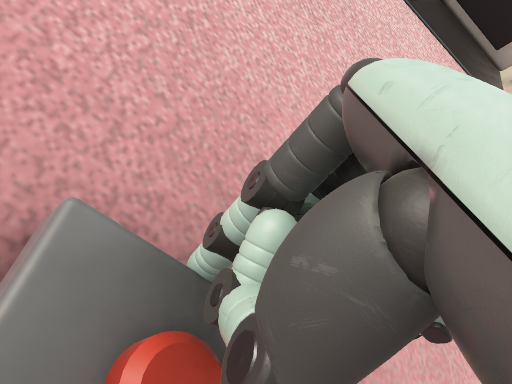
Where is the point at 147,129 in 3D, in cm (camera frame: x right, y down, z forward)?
(-5.0, -2.9, 21.5)

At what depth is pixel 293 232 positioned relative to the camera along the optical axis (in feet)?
0.292

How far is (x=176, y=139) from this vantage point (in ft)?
0.737

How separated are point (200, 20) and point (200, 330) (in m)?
0.191

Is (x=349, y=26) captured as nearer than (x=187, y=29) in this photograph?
No

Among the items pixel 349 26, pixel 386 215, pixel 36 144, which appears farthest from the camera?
pixel 349 26

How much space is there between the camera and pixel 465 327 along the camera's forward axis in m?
0.061

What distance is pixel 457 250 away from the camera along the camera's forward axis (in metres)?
0.063

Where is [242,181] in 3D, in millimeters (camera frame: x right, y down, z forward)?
(-7, -5, 243)

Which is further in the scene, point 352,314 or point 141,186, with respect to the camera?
point 141,186

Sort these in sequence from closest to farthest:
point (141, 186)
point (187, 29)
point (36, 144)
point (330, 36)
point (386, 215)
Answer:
1. point (386, 215)
2. point (36, 144)
3. point (141, 186)
4. point (187, 29)
5. point (330, 36)

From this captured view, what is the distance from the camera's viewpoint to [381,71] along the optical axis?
0.106 m

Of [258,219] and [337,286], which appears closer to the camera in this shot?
[337,286]

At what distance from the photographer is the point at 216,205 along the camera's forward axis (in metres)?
0.225

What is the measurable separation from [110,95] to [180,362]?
0.420 ft

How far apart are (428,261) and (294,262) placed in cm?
2.4

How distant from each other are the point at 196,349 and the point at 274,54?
0.228 metres

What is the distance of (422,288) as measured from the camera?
77 mm

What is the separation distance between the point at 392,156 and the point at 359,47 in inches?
13.91

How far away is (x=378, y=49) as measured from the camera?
17.30 inches

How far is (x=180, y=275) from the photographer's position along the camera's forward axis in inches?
6.27

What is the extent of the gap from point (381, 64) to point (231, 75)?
17.3 cm

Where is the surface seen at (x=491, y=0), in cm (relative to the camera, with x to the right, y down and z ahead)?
(31.9, -25.9, 63.1)
